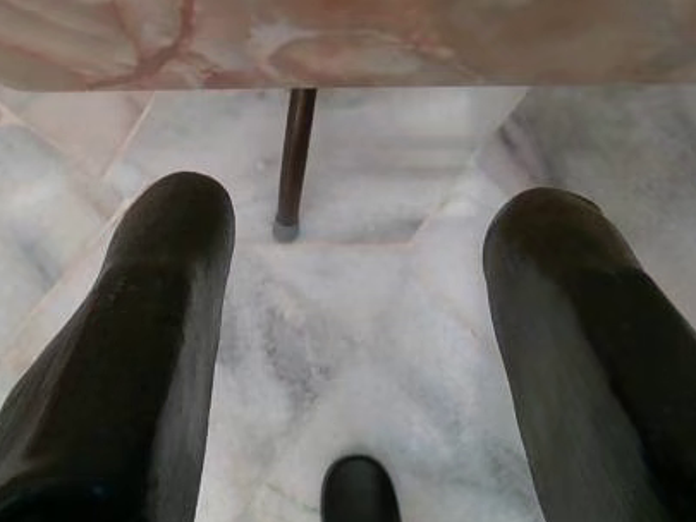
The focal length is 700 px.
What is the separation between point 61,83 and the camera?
45.2 centimetres

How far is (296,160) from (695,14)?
31.9 centimetres

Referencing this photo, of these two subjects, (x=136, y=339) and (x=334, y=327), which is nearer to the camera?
(x=136, y=339)

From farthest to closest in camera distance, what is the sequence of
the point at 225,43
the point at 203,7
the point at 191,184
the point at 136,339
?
the point at 225,43 → the point at 203,7 → the point at 191,184 → the point at 136,339

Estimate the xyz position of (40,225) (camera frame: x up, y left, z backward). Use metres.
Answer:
(0.035, 0.316, -0.703)

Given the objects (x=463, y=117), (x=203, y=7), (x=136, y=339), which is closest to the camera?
(x=136, y=339)

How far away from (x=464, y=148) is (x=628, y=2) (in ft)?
1.15

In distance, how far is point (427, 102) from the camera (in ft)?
2.43

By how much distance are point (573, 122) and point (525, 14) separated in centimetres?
37.8

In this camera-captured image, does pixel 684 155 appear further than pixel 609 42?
Yes

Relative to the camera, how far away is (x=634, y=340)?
2.78 inches

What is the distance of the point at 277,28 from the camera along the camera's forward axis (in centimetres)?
39.8

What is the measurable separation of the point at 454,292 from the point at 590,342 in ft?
2.10

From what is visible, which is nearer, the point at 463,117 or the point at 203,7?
the point at 203,7

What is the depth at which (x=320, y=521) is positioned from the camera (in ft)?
2.17

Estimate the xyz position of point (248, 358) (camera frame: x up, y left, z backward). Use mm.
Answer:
(-94, 97, -685)

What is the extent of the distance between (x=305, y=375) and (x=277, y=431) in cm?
5.8

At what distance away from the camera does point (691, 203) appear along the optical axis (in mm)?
736

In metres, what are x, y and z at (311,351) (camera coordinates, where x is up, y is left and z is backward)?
(-0.087, 0.036, -0.688)

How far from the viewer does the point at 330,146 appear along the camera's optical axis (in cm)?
72.7

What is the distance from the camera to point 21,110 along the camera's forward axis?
2.377 feet

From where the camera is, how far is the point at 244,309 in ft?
2.27

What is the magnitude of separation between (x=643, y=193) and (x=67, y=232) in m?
0.59
